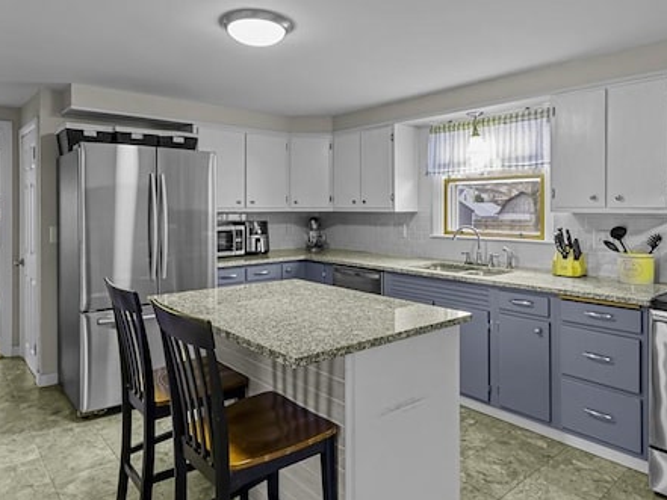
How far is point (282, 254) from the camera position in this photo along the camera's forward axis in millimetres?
5144

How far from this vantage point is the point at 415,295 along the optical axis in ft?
12.5

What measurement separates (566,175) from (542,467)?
1744 millimetres

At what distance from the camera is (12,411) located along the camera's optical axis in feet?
11.8

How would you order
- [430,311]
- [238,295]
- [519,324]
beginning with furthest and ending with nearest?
[519,324] → [238,295] → [430,311]

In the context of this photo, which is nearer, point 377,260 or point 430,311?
point 430,311

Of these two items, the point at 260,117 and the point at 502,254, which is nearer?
the point at 502,254

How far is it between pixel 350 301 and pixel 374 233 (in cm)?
276

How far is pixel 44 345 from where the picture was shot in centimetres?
403

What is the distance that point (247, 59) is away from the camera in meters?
3.15

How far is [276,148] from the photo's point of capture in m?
4.98

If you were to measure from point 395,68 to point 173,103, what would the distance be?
6.51 ft

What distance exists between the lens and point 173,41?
2797mm

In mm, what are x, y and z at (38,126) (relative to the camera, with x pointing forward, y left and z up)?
(3873, 2248, 950)

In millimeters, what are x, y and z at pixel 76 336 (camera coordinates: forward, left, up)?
(3534, 1751, -583)

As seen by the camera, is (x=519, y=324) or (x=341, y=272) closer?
(x=519, y=324)

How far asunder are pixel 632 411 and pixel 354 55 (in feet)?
8.34

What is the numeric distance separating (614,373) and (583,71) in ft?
5.95

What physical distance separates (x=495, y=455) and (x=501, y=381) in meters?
0.55

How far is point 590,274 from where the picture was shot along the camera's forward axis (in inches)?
133

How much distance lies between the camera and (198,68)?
334cm

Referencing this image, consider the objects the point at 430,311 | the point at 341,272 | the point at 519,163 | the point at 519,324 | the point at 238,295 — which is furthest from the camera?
the point at 341,272

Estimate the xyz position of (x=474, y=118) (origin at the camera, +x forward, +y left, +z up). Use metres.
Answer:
(4.03, -1.14, 1.07)
